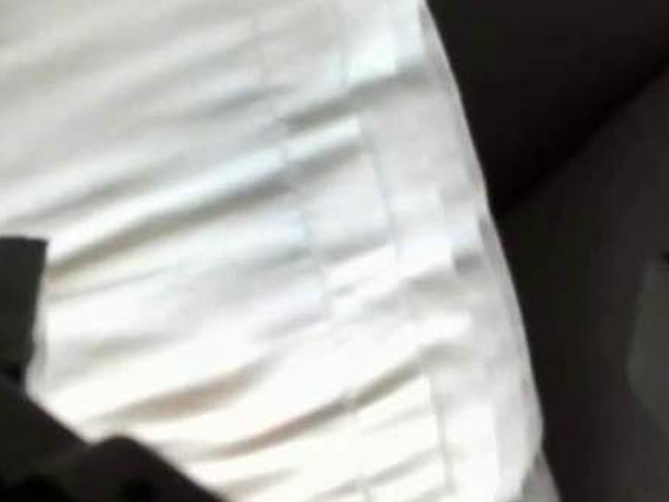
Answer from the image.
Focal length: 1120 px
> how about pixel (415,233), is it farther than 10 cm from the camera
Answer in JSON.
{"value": true}
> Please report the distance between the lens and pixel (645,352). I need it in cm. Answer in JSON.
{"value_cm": 17.2}
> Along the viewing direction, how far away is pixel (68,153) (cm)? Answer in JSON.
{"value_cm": 20.3}
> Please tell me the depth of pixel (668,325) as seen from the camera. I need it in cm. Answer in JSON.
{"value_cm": 16.5}
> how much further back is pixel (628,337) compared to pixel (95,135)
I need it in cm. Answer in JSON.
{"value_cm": 12.8}
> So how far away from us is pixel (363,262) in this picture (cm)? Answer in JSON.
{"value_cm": 21.6}
